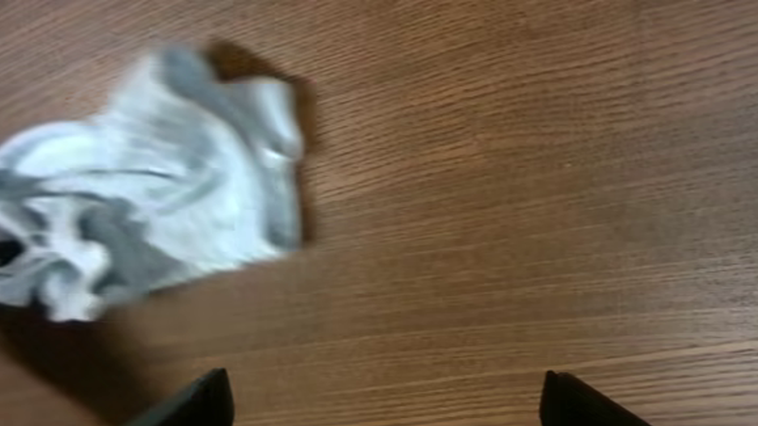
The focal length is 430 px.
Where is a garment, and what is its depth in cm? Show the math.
Pixel: (140, 195)
Edges: (107, 105), (168, 285)
Apparent size = sqrt((168 - 107)**2 + (285 - 105)**2) = 190 px
True size ~ 11.2 cm
Distance = focal length * true size / apparent size = 430 * 11.2 / 190 = 25.3 cm
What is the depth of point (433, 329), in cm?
24.3
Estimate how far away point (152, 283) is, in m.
0.274
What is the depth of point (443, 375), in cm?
25.1
